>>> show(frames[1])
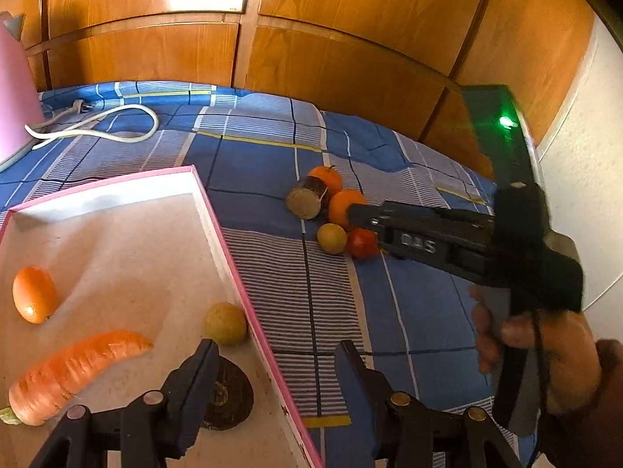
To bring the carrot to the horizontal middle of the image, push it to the right.
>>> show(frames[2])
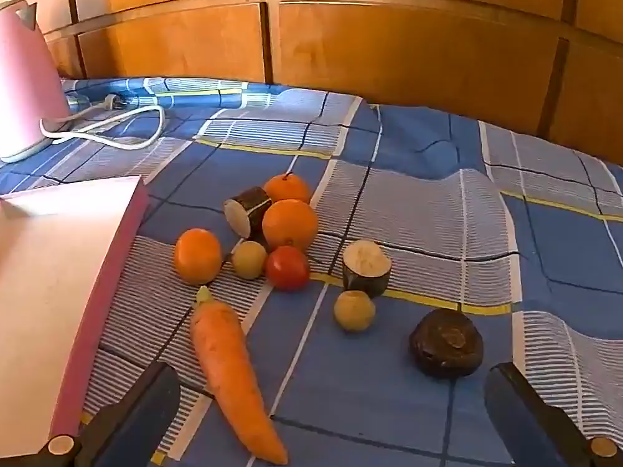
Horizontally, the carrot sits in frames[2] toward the left.
